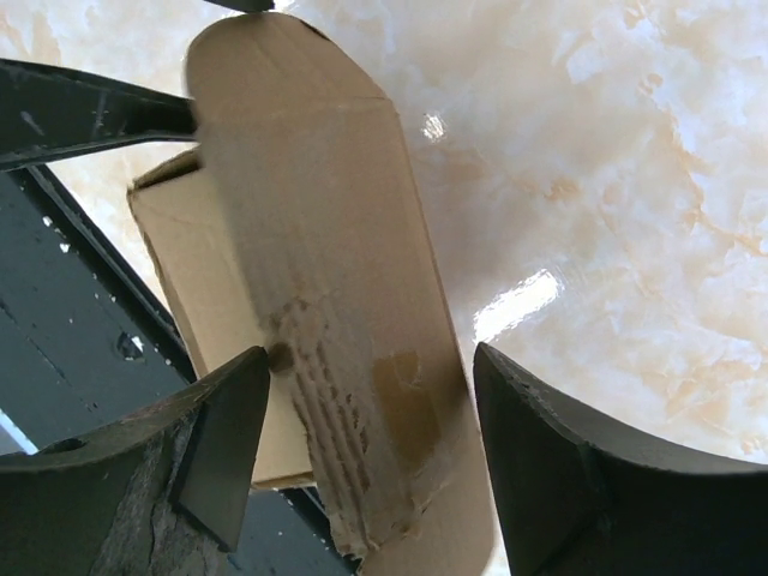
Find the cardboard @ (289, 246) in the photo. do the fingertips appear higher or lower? lower
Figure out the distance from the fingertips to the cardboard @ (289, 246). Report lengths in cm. 5.4 cm
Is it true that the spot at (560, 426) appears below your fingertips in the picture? yes
